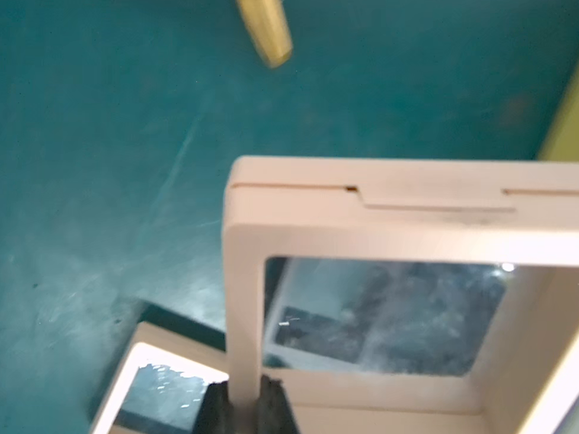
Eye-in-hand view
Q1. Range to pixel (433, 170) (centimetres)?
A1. 8.3

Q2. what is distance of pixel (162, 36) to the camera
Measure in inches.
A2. 7.3

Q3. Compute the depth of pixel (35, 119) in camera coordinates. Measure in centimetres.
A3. 18.0

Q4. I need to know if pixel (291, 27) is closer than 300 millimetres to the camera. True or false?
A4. true

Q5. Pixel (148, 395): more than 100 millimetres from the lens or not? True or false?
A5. true

